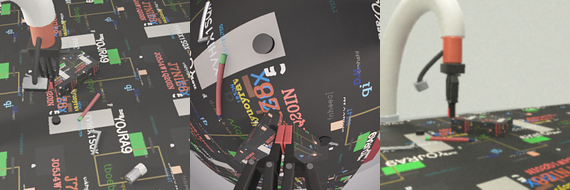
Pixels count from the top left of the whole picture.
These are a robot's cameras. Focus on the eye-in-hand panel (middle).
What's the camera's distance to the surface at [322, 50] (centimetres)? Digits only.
10.2
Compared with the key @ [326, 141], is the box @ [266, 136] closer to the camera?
yes
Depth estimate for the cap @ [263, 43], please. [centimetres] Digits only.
9.6
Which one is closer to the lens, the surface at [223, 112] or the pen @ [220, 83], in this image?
pen @ [220, 83]
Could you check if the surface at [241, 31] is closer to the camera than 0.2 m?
yes
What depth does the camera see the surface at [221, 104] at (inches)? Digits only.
6.0
